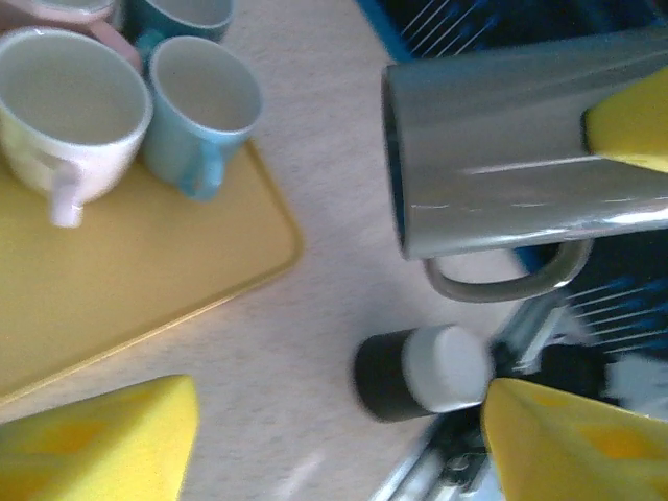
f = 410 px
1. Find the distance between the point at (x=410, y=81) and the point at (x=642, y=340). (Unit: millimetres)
~694 mm
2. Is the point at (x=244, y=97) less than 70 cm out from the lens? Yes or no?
yes
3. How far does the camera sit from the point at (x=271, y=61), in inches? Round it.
Around 19 in.
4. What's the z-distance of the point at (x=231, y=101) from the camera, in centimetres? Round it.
Close to 31 cm.
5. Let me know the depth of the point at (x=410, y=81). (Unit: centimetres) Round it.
14 cm from the camera.
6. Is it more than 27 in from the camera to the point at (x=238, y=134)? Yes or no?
no
